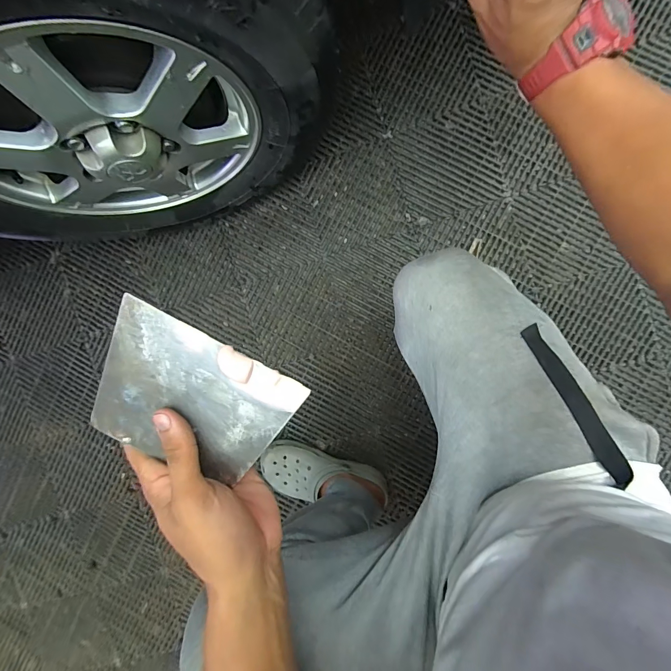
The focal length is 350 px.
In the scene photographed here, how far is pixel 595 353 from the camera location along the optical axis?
2.402 feet

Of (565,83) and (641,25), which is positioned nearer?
(565,83)

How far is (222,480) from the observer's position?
0.844 ft

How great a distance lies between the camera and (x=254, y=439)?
258 mm

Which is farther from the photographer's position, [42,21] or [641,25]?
[641,25]

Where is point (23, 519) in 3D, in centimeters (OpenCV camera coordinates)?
(-77.3, 45.7, 86.4)

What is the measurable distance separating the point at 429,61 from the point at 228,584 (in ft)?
3.020

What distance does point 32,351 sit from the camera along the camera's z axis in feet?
2.723

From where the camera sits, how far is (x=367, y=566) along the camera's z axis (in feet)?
1.312

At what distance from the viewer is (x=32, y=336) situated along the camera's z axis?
0.833 m

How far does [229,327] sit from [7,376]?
0.579 m

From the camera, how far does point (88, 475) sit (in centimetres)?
83.9

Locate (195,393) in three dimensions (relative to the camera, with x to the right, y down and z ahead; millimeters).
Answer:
(-102, 43, 253)

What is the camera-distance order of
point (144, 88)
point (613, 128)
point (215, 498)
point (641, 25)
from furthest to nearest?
point (641, 25) → point (144, 88) → point (613, 128) → point (215, 498)

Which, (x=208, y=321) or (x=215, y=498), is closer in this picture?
(x=215, y=498)

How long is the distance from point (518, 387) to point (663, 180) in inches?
9.30

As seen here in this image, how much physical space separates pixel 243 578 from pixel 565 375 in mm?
392

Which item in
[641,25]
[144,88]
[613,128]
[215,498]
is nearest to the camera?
[215,498]

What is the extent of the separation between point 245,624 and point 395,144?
31.74 inches

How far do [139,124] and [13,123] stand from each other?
14.9 cm

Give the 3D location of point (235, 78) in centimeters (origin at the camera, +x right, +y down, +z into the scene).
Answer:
(-11.9, -30.8, 41.7)

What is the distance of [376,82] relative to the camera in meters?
0.733

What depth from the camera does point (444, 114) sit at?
0.726 m
